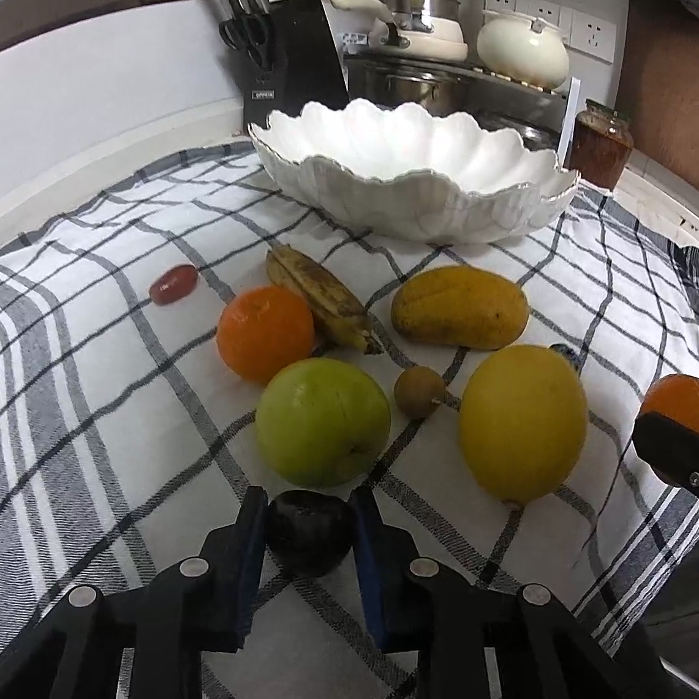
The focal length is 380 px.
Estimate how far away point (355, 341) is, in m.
0.170
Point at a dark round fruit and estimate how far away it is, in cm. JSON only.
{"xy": [307, 525], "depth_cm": 11.5}
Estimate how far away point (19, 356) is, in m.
0.205
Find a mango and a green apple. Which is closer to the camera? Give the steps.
Mango: pixel (470, 307), depth ≈ 16.7 cm
Green apple: pixel (324, 415), depth ≈ 12.1 cm
Depths: 12.1 < 16.7
Closer: green apple
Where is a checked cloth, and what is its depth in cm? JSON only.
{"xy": [79, 429], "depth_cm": 16.9}
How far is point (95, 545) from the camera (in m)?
0.134
